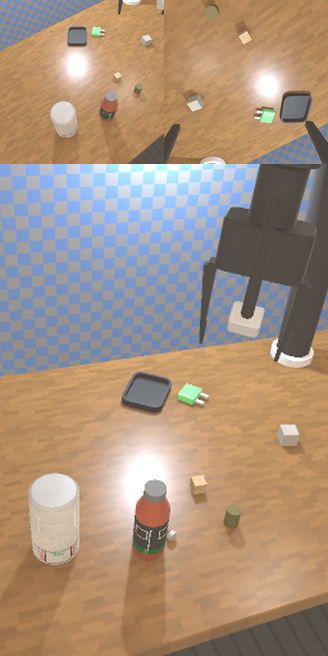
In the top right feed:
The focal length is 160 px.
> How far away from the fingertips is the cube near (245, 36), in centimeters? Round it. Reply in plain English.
Straight-line range from the fingertips to the cube near (245, 36): 25 centimeters.
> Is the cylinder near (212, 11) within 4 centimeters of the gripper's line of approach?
No.
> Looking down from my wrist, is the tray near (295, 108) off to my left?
No.
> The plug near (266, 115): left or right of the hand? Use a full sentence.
Relative to the end effector, the plug near (266, 115) falls on the right.
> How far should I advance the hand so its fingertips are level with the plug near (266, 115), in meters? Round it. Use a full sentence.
In the pointing direction, the distance still to close between the jaws and the plug near (266, 115) is 0.25 meters.
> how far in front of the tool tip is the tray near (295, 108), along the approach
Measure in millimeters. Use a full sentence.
Depth-wise, along the approach, the tray near (295, 108) lies in front of the fingers by 267 millimeters.
